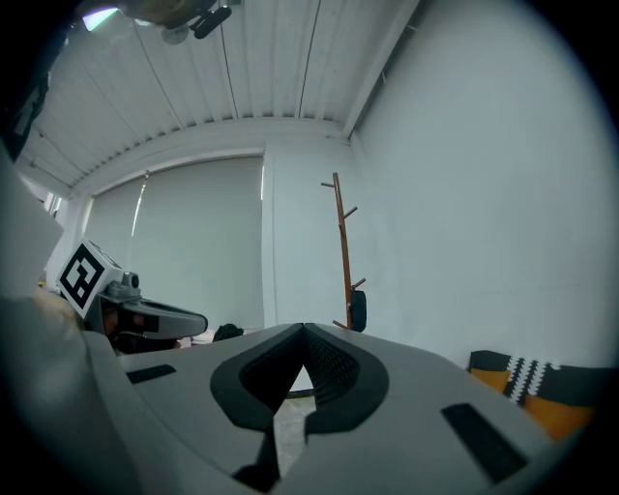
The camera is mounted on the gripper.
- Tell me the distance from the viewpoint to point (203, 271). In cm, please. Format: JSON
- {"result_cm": 123.2}
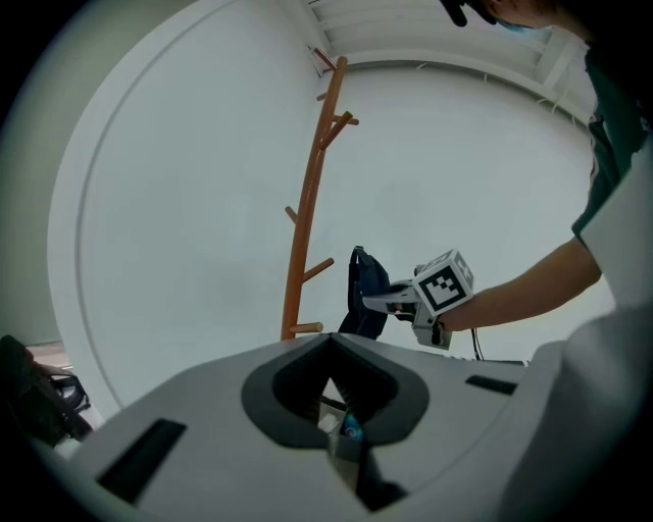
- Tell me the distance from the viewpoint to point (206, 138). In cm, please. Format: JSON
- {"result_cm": 39.5}
